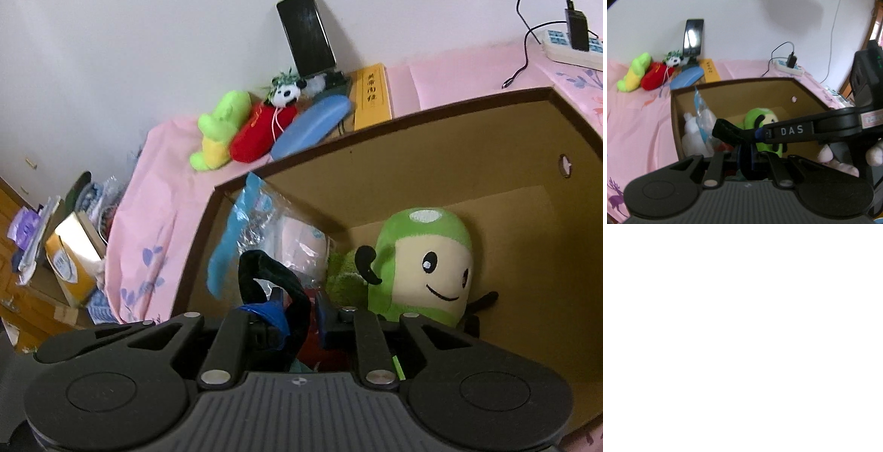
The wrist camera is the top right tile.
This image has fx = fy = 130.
In this image, the depth of the red plush seen at column 655, row 76 is roughly 35 cm.
From the lens, the panda plush seen at column 674, row 60 is about 40 cm away.
In terms of distance to the camera, between the brown cardboard box seen at column 738, row 81 and the white plush seen at column 693, row 136 the larger belongs to the brown cardboard box.
Comparing the point at column 756, row 92 and the yellow book seen at column 710, row 71, the smaller distance from the camera belongs to the point at column 756, row 92.
The vector from the brown cardboard box seen at column 738, row 81 to the white plush seen at column 693, row 136 has a length of 15 cm.
The distance between the camera and the phone seen at column 693, row 38 comes out to 41 cm.
